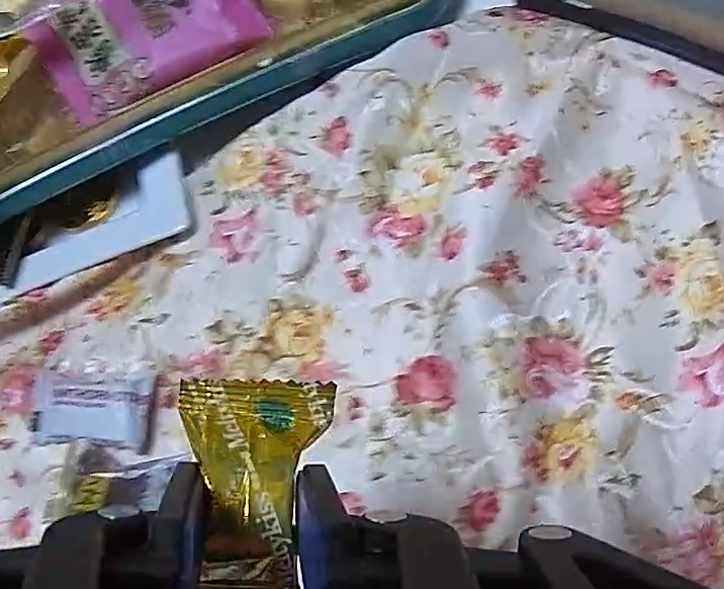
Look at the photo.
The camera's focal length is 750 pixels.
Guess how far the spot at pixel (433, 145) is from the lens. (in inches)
Looking through the camera, the spot at pixel (433, 145) is about 12.8 inches away.

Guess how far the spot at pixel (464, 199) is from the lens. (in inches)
Looking through the camera, the spot at pixel (464, 199) is about 12.0 inches away.

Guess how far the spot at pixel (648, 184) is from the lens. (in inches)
Looking through the camera, the spot at pixel (648, 184) is about 11.7 inches away.

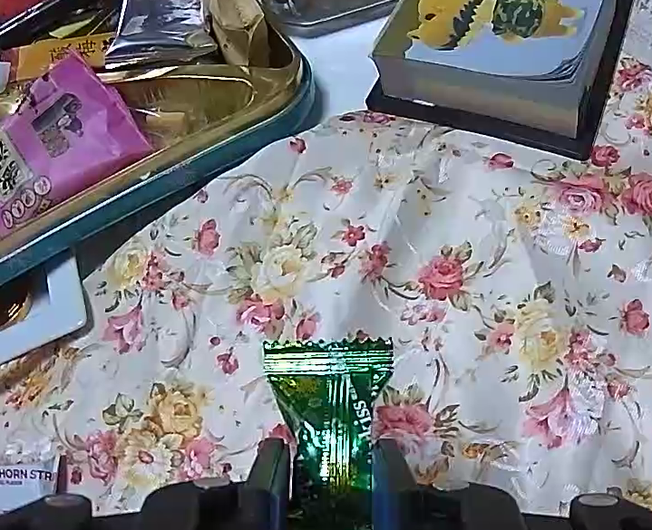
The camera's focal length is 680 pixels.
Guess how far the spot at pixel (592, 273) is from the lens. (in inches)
Looking through the camera, the spot at pixel (592, 273) is about 11.4 inches away.

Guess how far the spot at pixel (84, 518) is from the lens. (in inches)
Looking through the camera, the spot at pixel (84, 518) is about 3.2 inches away.

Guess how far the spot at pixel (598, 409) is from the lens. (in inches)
Looking through the camera, the spot at pixel (598, 409) is about 10.2 inches away.

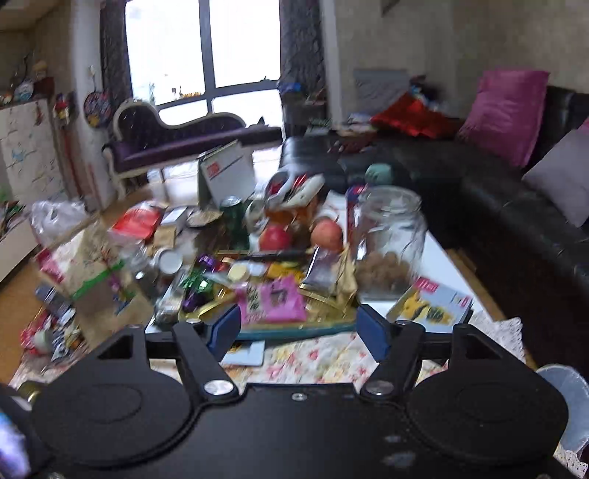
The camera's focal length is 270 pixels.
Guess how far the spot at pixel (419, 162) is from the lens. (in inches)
Looking through the camera, the spot at pixel (419, 162) is about 38.7 inches away.

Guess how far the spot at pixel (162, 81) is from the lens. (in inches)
Looking through the camera, the spot at pixel (162, 81) is about 82.0 inches away.

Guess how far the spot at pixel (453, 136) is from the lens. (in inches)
Looking through the camera, the spot at pixel (453, 136) is about 54.8 inches away.

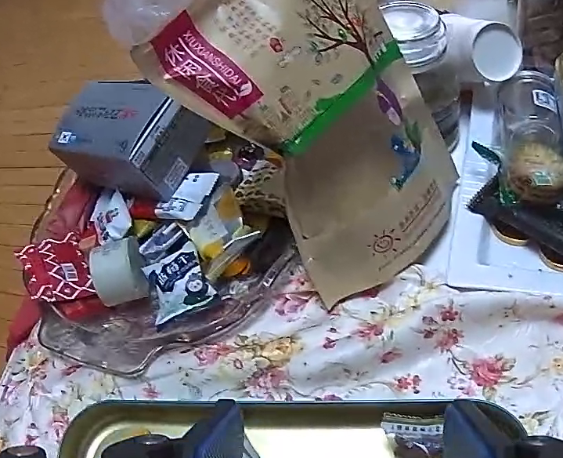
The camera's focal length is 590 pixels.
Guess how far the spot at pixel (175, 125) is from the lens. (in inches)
Looking through the camera, the spot at pixel (175, 125) is about 17.2 inches away.

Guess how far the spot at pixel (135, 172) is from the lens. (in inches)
Looking through the camera, the spot at pixel (135, 172) is about 16.8 inches away.

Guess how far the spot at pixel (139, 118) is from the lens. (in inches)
Looking through the camera, the spot at pixel (139, 118) is about 16.7 inches away.

